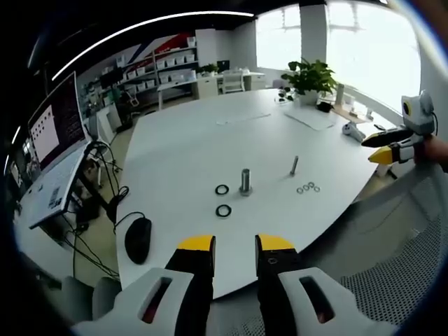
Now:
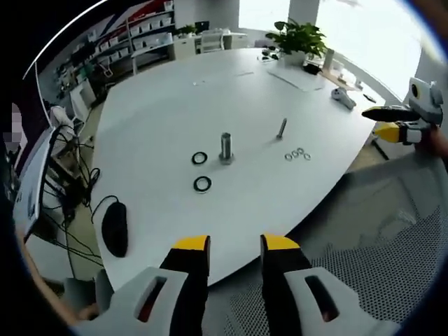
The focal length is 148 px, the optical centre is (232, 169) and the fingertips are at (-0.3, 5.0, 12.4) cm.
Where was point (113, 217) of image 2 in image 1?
[138, 229]
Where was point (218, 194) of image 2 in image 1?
[237, 220]
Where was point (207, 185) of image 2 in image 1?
[228, 212]
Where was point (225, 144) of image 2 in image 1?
[245, 178]
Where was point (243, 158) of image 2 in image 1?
[261, 191]
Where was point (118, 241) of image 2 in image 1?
[140, 250]
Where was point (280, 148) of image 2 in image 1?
[293, 182]
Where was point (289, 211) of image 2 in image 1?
[298, 235]
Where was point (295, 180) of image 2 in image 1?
[304, 210]
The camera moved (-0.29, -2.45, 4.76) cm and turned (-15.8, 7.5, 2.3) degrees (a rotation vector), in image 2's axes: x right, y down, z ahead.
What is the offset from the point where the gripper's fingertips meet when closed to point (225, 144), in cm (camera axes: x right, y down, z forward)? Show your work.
In image 1: (245, 178)
Lens distortion: small
Without the rotation = (245, 178) rotated by (15.8, -7.5, -2.3) degrees = (225, 137)
Disparity in y = 137 - 144 = -7 px, too small to triangulate
Estimated depth ≈ 27.0 cm
Right of the camera ≈ -1.2 cm
Down from the camera ≈ -4.7 cm
Offset = (right, down, depth) - fingertips = (-1.2, -4.7, 27.0) - (-0.3, 5.0, 12.4) = (-0.9, -9.7, 14.6) cm
If I closed now, would that point be between the fingertips? no
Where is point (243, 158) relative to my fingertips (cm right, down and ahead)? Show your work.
In image 1: (261, 191)
Lens distortion: small
Without the rotation = (261, 191) rotated by (15.8, -7.5, -2.3) degrees = (241, 149)
Disparity in y = 149 - 158 = -9 px, too small to triangulate
Estimated depth ≈ 32.0 cm
Right of the camera ≈ 2.5 cm
Down from the camera ≈ -2.5 cm
Offset = (right, down, depth) - fingertips = (2.5, -2.5, 32.0) - (-0.3, 5.0, 12.4) = (2.8, -7.5, 19.6) cm
If I closed now, would that point be between the fingertips? no
